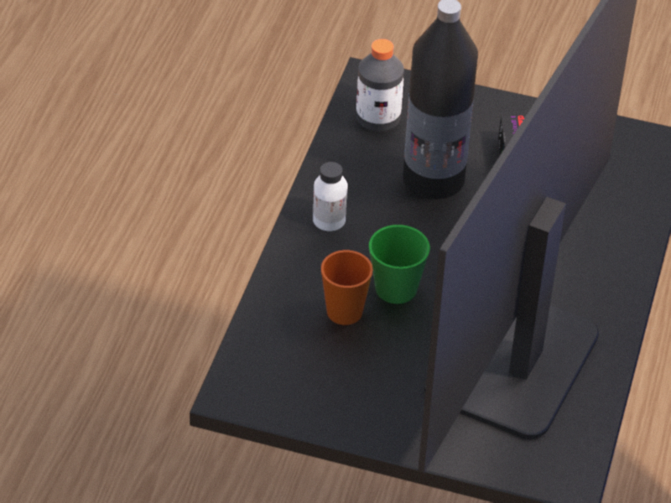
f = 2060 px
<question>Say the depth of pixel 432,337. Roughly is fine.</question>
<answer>approximately 2.2 metres</answer>
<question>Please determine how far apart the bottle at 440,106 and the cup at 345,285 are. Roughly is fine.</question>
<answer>approximately 0.3 metres</answer>
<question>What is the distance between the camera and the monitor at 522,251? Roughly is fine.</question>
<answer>approximately 2.5 metres</answer>
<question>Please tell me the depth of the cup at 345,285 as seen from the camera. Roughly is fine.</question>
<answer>approximately 2.7 metres</answer>
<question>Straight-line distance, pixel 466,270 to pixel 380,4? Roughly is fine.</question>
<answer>approximately 2.4 metres</answer>
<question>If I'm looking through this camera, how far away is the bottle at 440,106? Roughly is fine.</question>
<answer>approximately 2.8 metres</answer>
